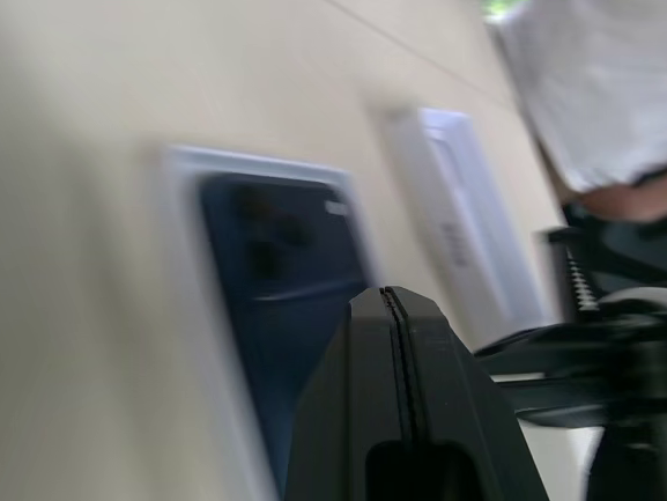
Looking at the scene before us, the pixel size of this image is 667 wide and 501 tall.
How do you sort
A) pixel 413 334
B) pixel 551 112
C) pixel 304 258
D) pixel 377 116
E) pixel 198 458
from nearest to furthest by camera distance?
pixel 413 334 → pixel 198 458 → pixel 304 258 → pixel 377 116 → pixel 551 112

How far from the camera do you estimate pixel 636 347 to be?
0.15 m

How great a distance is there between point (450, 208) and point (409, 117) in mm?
64

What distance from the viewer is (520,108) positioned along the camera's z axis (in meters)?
0.71

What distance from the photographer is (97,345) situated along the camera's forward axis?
0.11 m

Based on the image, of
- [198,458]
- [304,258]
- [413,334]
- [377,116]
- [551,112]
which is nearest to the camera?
[413,334]

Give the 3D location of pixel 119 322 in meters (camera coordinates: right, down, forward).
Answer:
(-0.054, 0.018, 0.115)

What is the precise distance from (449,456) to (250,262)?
4.00 inches

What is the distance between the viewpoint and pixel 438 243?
0.27 meters

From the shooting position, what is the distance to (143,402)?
11.2cm

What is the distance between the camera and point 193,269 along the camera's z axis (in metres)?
0.13

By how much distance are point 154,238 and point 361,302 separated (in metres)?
0.07

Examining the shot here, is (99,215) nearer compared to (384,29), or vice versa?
(99,215)

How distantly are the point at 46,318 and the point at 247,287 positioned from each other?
0.182 ft

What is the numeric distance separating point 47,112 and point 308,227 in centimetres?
9.0

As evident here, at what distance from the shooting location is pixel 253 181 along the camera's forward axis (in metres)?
0.16

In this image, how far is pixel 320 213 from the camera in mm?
186

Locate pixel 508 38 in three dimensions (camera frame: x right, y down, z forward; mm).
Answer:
(274, -334, 713)

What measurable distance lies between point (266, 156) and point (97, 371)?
97 millimetres

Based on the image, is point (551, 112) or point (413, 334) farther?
point (551, 112)

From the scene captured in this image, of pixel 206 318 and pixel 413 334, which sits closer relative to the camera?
pixel 413 334

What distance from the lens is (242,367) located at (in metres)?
0.13

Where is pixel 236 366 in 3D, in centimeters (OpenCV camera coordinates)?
(-2.8, 3.4, 13.2)
